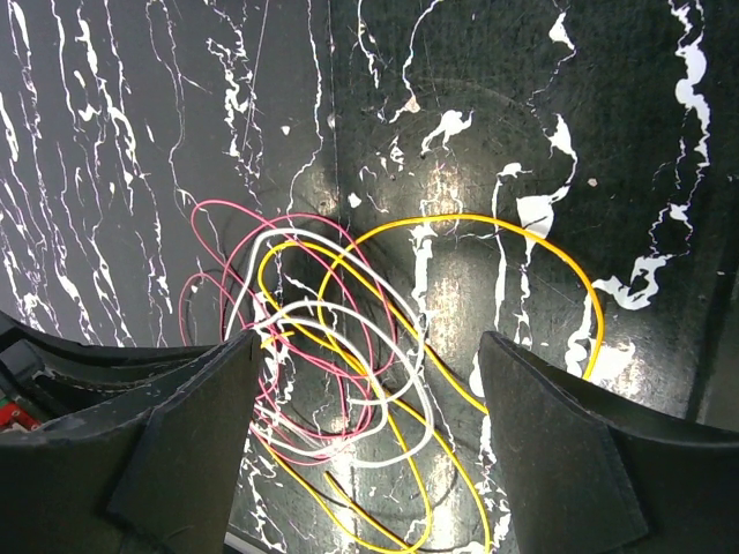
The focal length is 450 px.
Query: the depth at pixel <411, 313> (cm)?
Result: Maybe 20.9 centimetres.
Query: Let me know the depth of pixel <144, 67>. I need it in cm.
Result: About 25.0 centimetres.
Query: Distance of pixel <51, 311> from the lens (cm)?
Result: I'd say 39.5 centimetres.
